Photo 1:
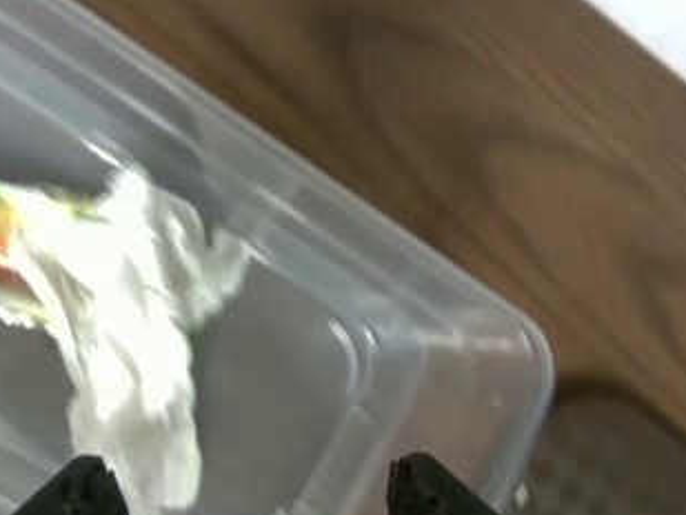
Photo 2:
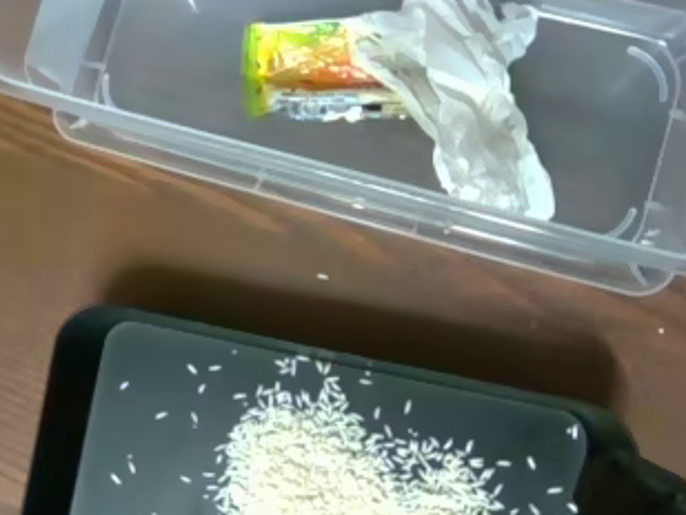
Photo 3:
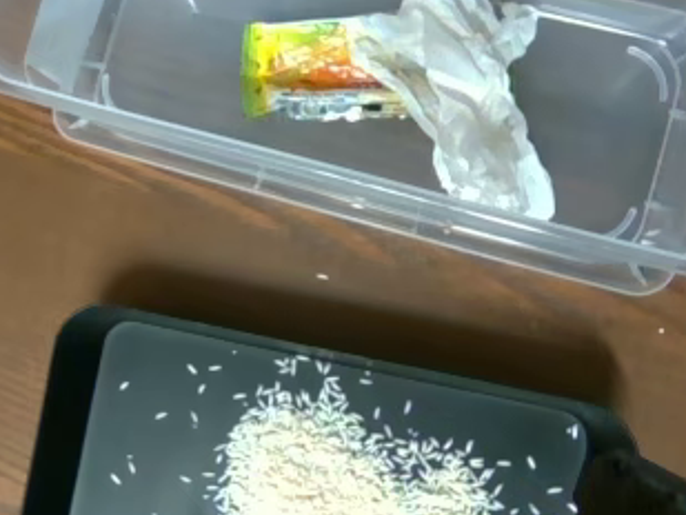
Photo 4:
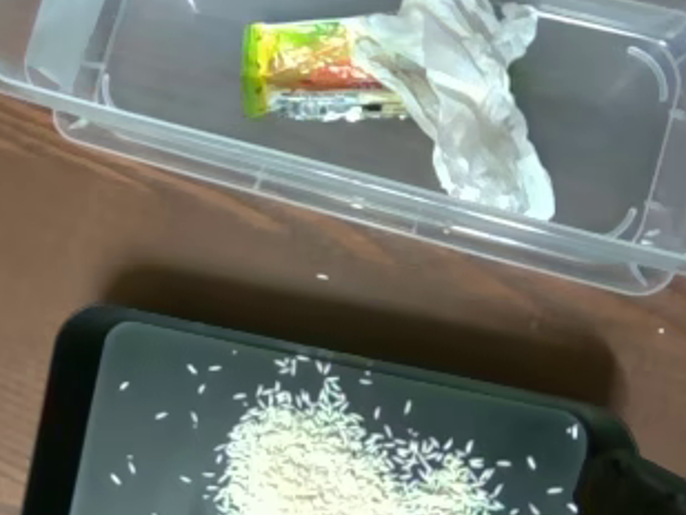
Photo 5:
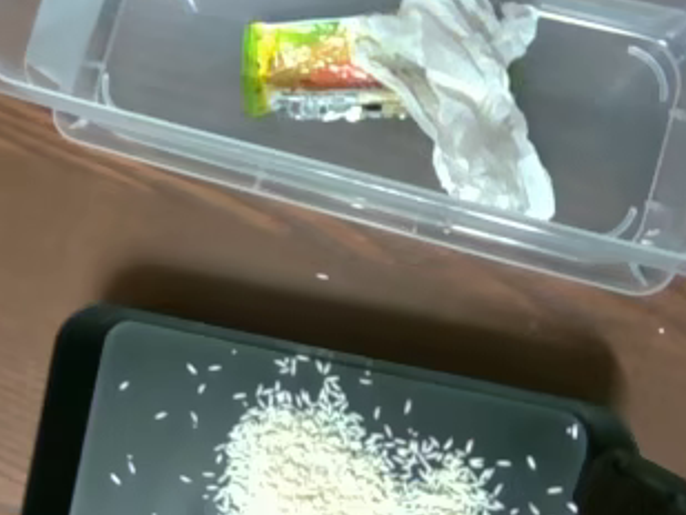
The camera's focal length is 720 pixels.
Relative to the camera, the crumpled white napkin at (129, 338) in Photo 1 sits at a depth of 23.4 cm.
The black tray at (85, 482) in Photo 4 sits 37.3 cm from the camera.
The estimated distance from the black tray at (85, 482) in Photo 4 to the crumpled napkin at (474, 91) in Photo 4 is 27.9 cm.
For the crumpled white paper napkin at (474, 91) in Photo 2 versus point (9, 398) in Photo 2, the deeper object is point (9, 398) in Photo 2.
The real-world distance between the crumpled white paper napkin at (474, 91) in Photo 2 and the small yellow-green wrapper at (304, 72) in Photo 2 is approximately 8.4 cm.
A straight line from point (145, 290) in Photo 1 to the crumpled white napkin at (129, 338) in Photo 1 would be 1.7 cm long.
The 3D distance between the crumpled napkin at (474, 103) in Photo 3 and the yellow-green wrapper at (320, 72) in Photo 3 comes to 7.6 cm.
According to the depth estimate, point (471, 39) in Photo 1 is 36.0 cm from the camera.
